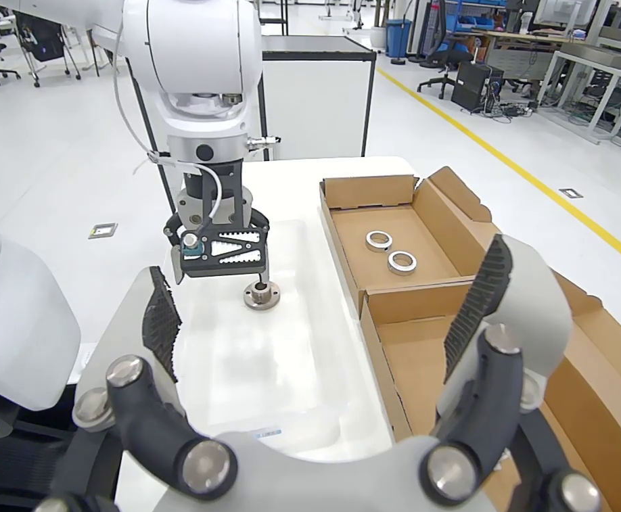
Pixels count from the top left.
> what is distance of pixel 161,203 to the camera
(in feet) Round it. Leave out the unit.
6
> Is pixel 24,354 located more distant from the camera compared to pixel 510,55? Return a boolean.
false
> Depth comparison between pixel 563,21 and pixel 246,299: which is farther?
pixel 563,21
> Where along the depth axis is pixel 462,127, counting from the camera (feet)? Round it. Leave out the unit.
10
> Estimate depth: pixel 525,130. (in feet) Round it. Leave out the unit.
10
> Determine the distance from pixel 462,127 to pixel 525,130. (in feet) Round it. Leave out the unit.
2
